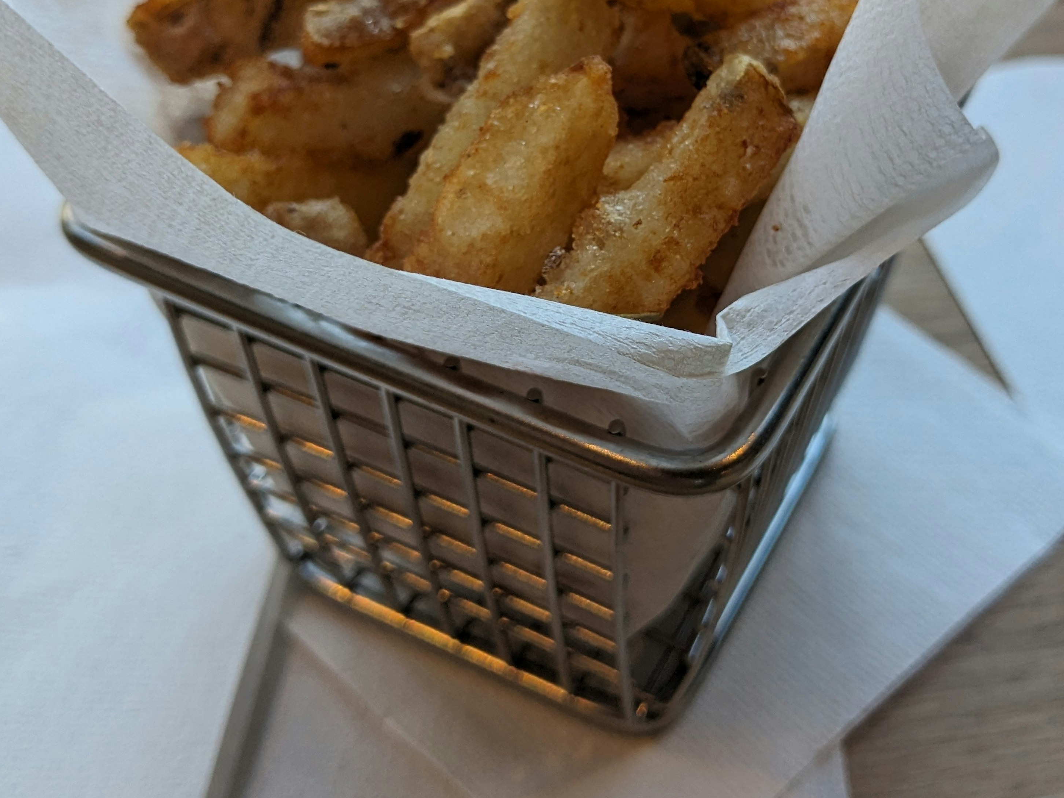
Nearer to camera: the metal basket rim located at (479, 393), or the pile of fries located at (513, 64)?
the metal basket rim
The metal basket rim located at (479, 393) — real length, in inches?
approx. 4 inches
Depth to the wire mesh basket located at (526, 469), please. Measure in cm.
approx. 20 centimetres
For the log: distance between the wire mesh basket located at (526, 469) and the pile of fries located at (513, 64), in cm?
approx. 6 centimetres
